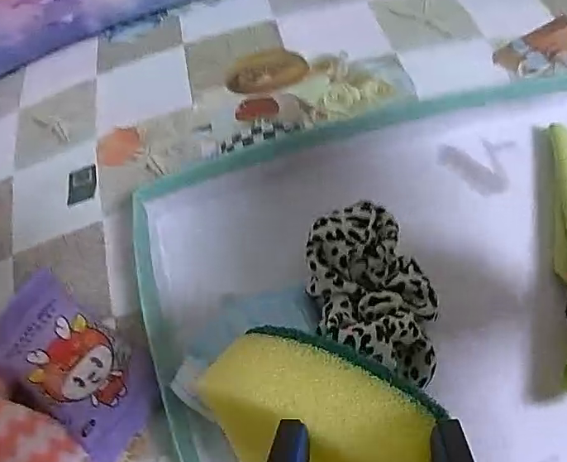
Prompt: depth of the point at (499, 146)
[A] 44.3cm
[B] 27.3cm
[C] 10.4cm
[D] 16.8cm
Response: B

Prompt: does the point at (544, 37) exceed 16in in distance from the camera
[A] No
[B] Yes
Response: A

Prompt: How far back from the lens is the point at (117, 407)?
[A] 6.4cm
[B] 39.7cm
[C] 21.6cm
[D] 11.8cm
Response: C

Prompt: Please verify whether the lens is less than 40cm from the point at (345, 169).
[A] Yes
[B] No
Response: A

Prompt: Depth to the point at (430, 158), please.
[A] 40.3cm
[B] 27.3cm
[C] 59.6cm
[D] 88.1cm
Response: B

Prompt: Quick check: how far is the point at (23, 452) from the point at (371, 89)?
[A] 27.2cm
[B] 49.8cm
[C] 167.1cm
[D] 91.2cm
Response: A

